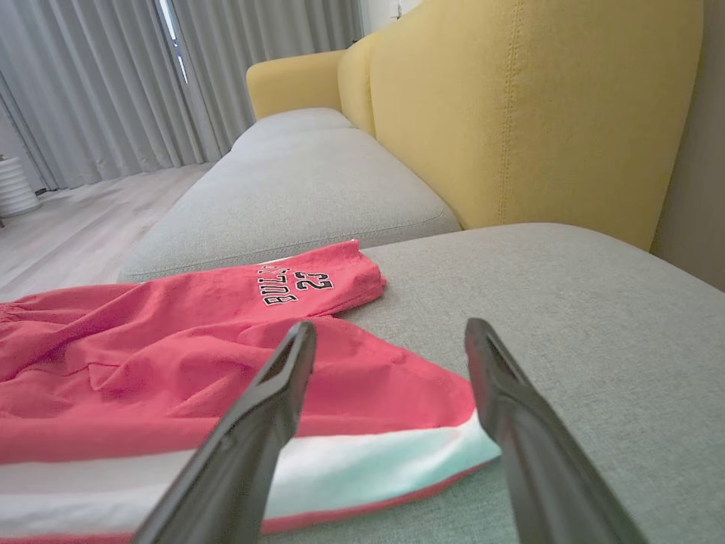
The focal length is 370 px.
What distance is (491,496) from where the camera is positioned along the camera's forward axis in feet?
0.51

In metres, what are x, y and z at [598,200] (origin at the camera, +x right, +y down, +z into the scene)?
(0.351, -0.107, 0.540)

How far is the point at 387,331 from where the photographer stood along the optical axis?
0.27m

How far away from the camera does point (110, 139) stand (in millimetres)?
3250

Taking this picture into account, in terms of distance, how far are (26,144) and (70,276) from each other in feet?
8.18

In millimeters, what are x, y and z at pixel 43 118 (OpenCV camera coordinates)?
(-2517, -1212, 3093)

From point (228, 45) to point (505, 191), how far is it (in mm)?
3283

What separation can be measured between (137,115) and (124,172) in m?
0.50

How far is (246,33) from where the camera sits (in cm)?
307.5

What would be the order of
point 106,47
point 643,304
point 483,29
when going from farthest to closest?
point 106,47 > point 483,29 > point 643,304

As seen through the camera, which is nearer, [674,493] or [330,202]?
[674,493]

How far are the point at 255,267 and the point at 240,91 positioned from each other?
335.5cm

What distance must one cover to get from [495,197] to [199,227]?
1.518 ft

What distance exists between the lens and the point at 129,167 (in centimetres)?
335.8

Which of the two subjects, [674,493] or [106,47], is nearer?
[674,493]

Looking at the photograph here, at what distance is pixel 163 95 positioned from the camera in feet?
10.40

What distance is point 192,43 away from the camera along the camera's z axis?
3058mm

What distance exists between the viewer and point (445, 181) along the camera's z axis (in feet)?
2.26

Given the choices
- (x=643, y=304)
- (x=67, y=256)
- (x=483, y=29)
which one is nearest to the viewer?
(x=643, y=304)

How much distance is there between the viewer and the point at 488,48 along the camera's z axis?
19.45 inches

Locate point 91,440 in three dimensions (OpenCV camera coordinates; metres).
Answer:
(-0.122, 0.076, 0.166)

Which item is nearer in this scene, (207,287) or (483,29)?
(207,287)

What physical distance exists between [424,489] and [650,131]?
0.58 metres
